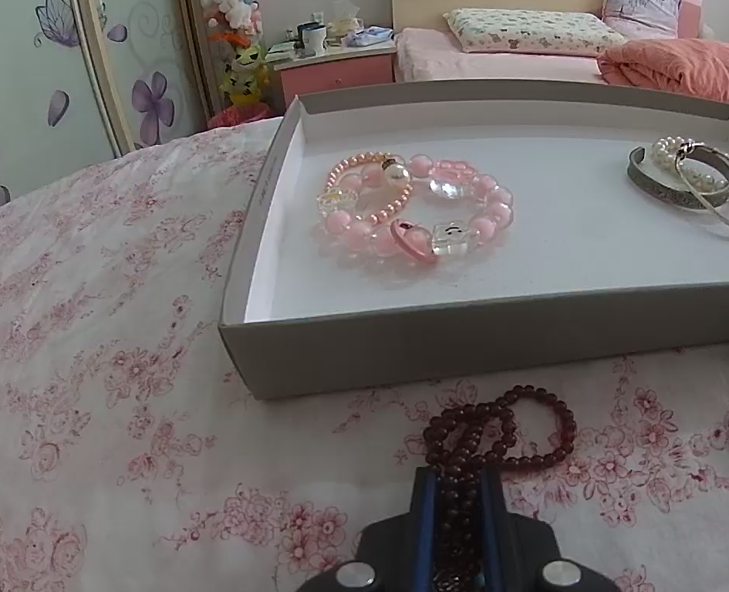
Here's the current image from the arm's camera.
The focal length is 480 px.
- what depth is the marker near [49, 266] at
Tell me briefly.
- I don't see the marker anywhere in the frame.
